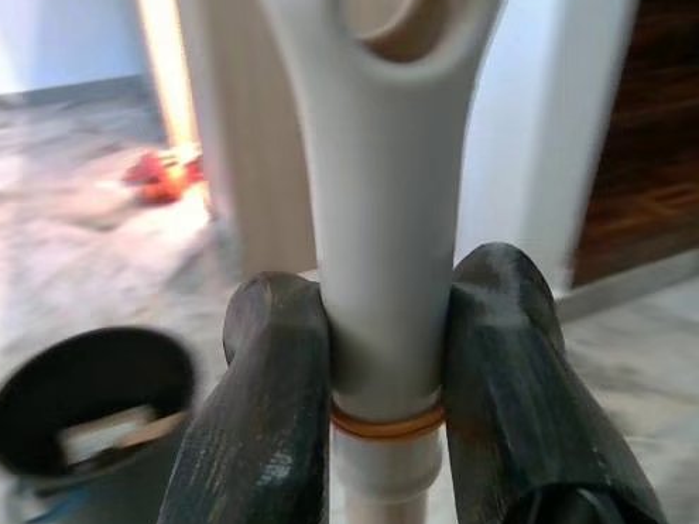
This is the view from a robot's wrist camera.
Relative to the camera, the surface at [122, 372] sits at a depth of 35.6 inches.
The real-world distance between the surface at [662, 428] and the surface at [122, 372] is approximately 36.6 inches.
The surface at [456, 170] has a depth from the camera of 3.0 inches.
From the lens, the surface at [445, 96] is about 2.6 inches away.
Comparing the surface at [662, 428] with the surface at [362, 421], the nearer to the camera is the surface at [362, 421].
In camera coordinates, the surface at [365, 359] has a depth of 3.5 inches.
The range from the camera to the surface at [359, 185] is 2.8 inches.
